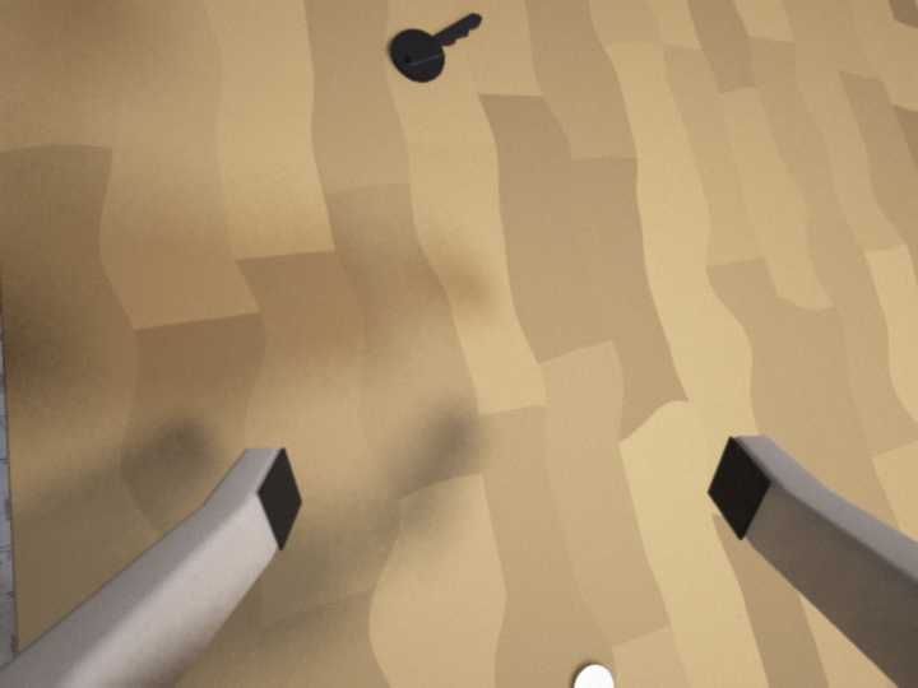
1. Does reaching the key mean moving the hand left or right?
left
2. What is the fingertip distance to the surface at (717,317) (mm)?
Around 185 millimeters, I'd say.
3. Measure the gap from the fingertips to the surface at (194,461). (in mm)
About 120 millimeters from the surface at (194,461).
